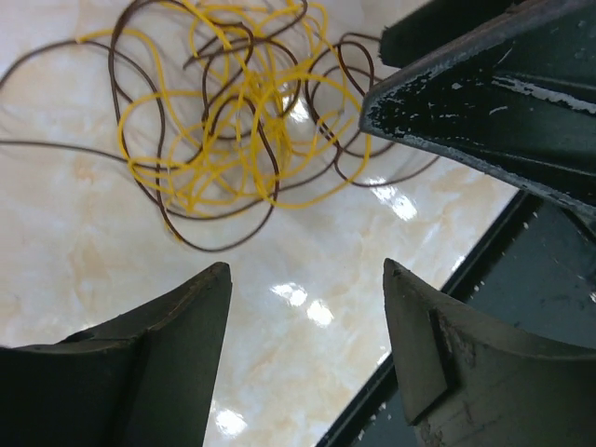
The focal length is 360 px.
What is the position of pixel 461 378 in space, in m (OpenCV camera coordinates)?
(0.032, 0.031, 0.072)

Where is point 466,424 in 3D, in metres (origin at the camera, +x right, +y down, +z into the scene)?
(0.032, 0.040, 0.071)

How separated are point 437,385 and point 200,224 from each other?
150 millimetres

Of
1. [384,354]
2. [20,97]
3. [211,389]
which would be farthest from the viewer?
[384,354]

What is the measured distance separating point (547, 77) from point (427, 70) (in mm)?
27

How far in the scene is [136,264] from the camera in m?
0.196

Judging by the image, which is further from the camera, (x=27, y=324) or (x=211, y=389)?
(x=27, y=324)

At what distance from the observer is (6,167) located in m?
0.178

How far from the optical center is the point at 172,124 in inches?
7.58

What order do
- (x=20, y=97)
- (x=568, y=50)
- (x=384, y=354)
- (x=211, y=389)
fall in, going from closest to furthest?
1. (x=568, y=50)
2. (x=211, y=389)
3. (x=20, y=97)
4. (x=384, y=354)

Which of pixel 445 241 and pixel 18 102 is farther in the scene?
pixel 445 241

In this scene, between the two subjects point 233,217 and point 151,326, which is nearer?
point 151,326

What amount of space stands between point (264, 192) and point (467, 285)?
0.493ft

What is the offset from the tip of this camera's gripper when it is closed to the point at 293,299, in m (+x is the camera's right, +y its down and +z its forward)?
(-0.006, 0.026, 0.069)

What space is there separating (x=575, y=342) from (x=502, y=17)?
10.53 inches

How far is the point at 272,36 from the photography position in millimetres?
199

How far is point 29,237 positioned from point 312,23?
18.9cm

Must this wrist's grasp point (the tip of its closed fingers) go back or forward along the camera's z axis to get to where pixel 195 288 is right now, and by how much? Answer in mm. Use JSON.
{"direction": "back", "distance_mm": 38}

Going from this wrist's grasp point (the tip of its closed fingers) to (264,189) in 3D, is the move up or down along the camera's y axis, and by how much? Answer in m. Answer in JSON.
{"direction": "up", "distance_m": 0.039}

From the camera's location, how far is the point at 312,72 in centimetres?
20.5

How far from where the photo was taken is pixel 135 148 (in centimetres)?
19.0

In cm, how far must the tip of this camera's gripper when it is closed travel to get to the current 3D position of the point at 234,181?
7.9

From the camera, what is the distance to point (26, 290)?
0.186 metres

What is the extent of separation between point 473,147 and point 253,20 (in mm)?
148

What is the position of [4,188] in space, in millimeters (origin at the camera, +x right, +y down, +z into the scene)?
(-148, -18, 178)

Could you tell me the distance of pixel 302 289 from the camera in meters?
0.219

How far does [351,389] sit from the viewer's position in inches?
9.19
